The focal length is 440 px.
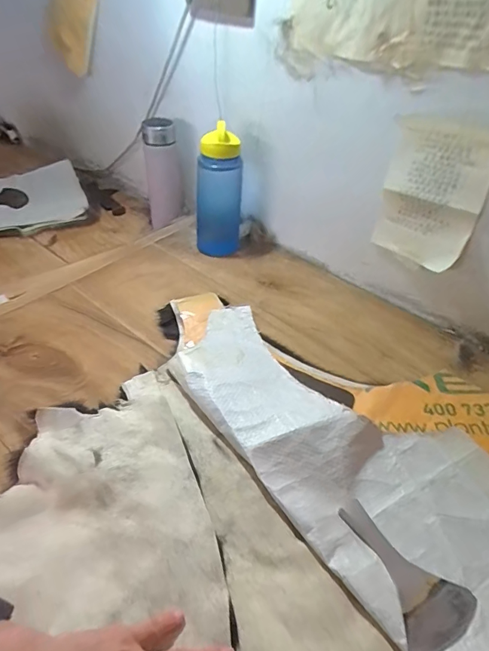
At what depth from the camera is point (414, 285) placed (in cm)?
70.6

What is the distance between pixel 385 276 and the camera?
2.386 ft

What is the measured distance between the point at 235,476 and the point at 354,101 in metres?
0.564

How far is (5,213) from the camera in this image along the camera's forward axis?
956 millimetres

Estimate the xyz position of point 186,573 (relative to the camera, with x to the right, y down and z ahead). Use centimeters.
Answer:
(-5.5, 23.3, 41.1)

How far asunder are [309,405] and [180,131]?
0.592 m

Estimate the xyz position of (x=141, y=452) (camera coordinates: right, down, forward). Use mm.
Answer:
(-117, 145, 498)

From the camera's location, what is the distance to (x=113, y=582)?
403mm

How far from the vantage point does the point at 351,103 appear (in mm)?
666

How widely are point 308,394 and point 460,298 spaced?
0.305 metres

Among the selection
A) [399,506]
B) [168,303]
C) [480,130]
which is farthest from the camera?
[168,303]

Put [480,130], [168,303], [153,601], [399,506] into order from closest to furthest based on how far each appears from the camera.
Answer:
[153,601] < [399,506] < [480,130] < [168,303]

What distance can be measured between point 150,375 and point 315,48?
1.713 ft

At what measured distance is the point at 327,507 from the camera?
1.512 feet

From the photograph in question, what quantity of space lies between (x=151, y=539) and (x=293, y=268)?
0.524m

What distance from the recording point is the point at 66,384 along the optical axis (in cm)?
58.4

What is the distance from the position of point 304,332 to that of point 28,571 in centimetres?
46.7

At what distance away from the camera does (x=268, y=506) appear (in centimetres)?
45.6

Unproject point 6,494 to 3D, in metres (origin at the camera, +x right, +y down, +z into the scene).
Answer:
(-0.243, 0.172, 0.445)

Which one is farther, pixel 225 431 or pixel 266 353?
pixel 266 353

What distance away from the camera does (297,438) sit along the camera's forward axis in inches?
19.53
